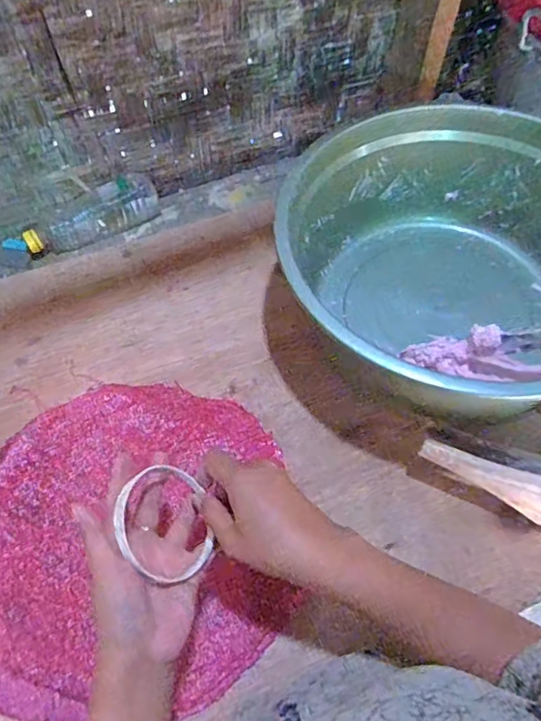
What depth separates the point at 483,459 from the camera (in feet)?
1.81

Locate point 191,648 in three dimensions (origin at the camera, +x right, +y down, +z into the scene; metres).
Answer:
(-0.075, 0.271, 0.510)

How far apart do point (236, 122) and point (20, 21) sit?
1.178 ft

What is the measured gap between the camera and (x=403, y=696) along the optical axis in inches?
13.36

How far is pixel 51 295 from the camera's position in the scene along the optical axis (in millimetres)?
737

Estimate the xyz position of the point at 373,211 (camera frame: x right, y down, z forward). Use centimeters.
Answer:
(14.6, -21.2, 76.8)

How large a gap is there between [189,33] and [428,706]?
0.85 meters

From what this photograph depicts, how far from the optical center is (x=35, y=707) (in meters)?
0.49

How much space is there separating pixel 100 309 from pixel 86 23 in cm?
37.9

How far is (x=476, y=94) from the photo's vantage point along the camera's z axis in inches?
39.92

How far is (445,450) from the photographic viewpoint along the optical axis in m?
0.56

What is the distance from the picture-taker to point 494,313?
0.74 m

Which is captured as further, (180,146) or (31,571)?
(180,146)

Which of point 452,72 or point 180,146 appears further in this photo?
point 452,72

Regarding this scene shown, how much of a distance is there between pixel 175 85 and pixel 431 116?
39.8cm

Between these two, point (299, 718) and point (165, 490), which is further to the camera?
point (165, 490)

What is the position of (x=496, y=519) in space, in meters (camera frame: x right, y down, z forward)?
(0.242, 0.171, 0.580)

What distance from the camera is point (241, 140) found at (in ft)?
3.15

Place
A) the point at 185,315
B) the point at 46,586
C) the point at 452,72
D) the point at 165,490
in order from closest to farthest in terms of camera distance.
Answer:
1. the point at 165,490
2. the point at 46,586
3. the point at 185,315
4. the point at 452,72

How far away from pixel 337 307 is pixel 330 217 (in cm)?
12.0

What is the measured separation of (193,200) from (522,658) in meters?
0.83

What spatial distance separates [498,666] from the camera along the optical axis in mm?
399

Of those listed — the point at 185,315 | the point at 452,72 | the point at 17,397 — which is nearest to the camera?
the point at 17,397
